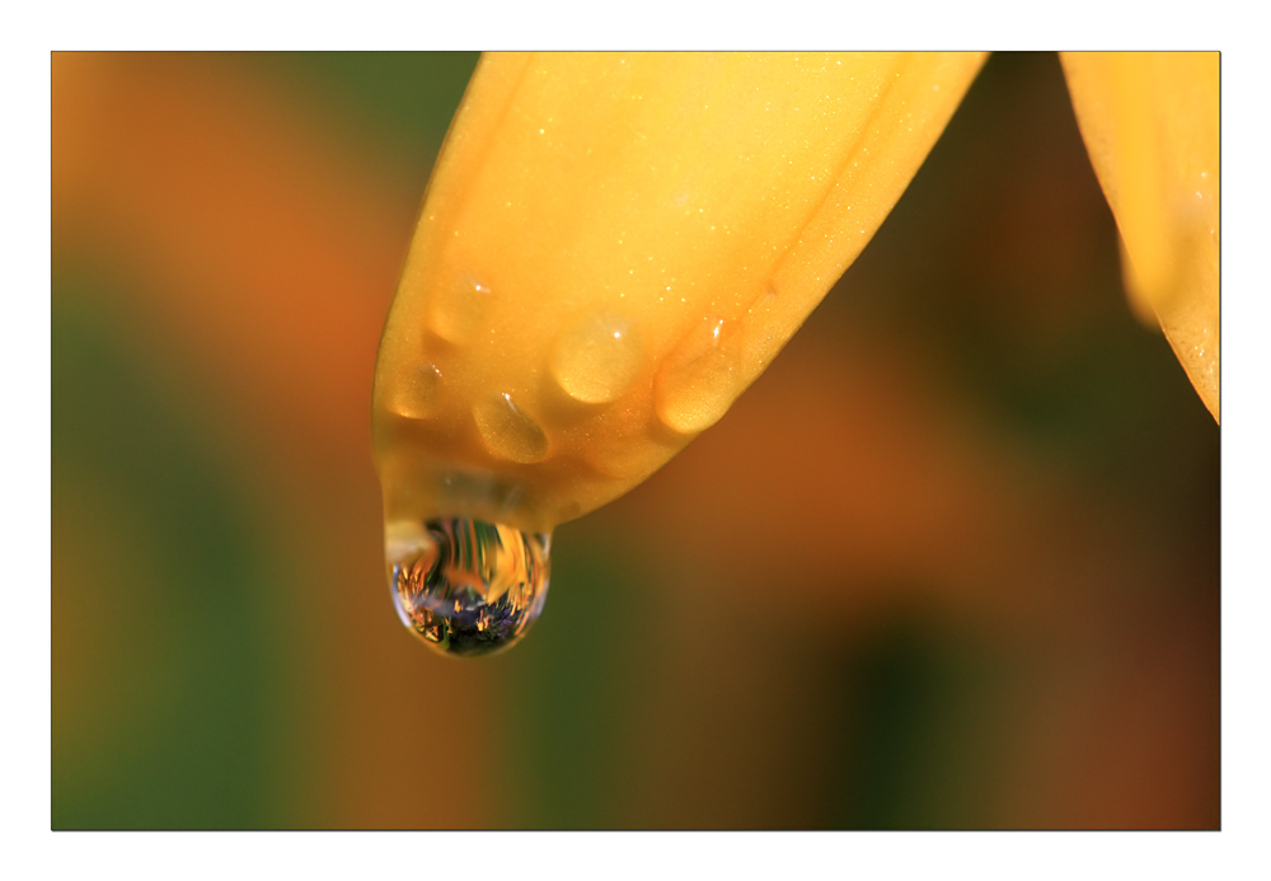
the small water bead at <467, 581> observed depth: 3.5 cm
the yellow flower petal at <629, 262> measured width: 0.7 cm
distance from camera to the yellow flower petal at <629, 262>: 3.2 cm
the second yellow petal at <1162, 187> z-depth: 3.6 cm
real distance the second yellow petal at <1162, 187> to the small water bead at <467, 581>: 1.5 cm
